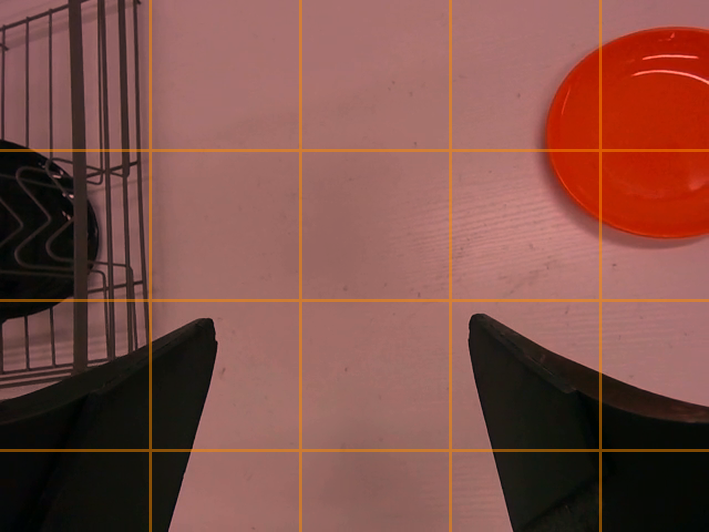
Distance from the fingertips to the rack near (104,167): 382 millimeters.
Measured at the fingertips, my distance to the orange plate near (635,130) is 284 millimeters.
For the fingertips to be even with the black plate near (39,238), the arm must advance 160 millimeters.
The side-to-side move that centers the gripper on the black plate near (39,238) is 247 millimeters left.
